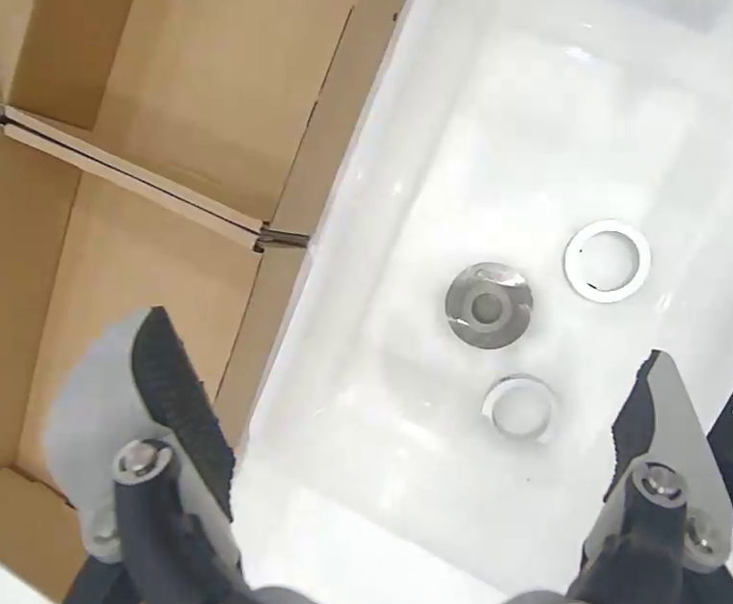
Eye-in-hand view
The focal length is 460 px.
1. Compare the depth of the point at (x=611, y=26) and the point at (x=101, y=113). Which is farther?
point at (x=101, y=113)
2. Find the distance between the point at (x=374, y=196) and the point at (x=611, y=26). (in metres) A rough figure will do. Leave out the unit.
0.18
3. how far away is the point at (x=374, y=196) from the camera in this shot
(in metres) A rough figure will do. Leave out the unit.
0.32
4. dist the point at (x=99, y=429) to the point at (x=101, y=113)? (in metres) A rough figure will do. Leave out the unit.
0.37
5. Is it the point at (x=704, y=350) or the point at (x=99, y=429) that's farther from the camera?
point at (x=704, y=350)
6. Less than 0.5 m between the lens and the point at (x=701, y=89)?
yes
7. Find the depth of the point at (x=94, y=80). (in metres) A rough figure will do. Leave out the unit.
0.36
